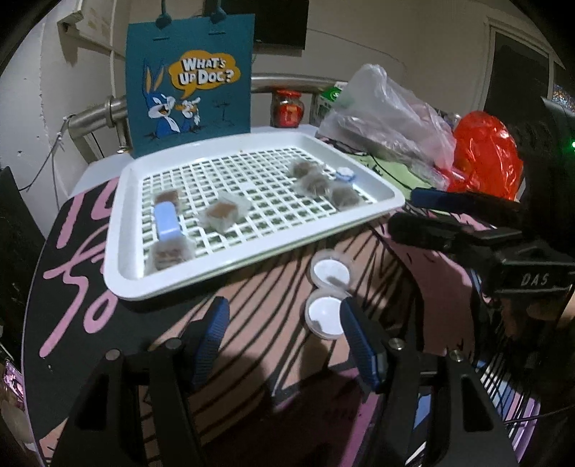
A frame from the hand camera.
how far past the white slatted tray at (x=118, y=252) is the teal cartoon tote bag at (x=190, y=79), depth-wise
a) 17cm
b) 47cm
c) 29cm
d) 10cm
a) 17cm
What's the depth of the light blue case at (x=166, y=221) in this frame?
a) 17cm
b) 30cm
c) 9cm
d) 5cm
a) 17cm
What's the range from the camera to the spot at pixel (x=203, y=241)?
a) 9cm
b) 84cm
c) 40cm
d) 19cm
d) 19cm
